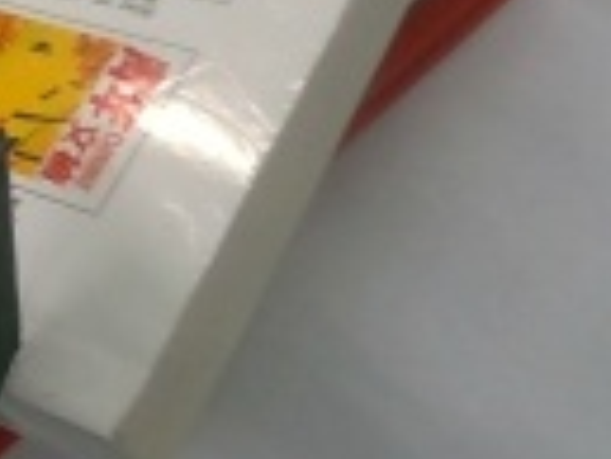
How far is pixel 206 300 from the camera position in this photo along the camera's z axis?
3.82 inches

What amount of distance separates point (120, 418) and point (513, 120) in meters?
0.121

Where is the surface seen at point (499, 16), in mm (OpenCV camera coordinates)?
(39, -43, 206)

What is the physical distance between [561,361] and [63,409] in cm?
9.8

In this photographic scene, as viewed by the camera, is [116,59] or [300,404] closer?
[116,59]

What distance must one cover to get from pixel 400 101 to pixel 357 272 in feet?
0.123

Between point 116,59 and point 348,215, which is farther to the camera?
point 348,215

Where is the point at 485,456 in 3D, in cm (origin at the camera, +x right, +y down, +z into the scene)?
(2.7, 3.4, 16.2)

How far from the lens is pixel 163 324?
0.308 feet

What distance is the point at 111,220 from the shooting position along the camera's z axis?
0.336 feet

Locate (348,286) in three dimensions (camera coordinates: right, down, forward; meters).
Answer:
(0.007, 0.009, 0.178)

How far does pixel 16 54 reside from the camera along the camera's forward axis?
0.123 metres

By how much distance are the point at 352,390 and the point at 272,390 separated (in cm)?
1.3

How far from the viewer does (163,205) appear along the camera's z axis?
0.102 meters

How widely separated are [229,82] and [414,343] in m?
0.070

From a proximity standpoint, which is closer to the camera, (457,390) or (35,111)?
(35,111)

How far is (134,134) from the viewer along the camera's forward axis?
12.0 centimetres

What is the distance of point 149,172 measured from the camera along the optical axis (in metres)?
0.107

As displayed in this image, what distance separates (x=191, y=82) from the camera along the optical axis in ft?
0.397

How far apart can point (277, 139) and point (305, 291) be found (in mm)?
75

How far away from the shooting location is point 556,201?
0.183m
